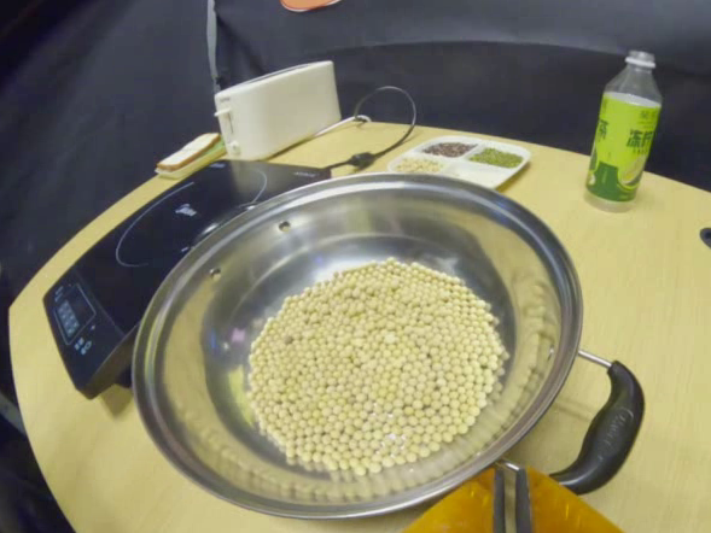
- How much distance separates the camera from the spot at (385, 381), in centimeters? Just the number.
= 23.0
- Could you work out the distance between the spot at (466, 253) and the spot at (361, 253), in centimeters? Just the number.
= 8.7
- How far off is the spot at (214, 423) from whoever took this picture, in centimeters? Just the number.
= 21.0
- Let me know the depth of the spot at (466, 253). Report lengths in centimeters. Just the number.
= 27.1
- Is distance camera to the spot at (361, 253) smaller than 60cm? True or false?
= True.
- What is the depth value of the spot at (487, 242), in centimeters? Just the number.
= 25.6
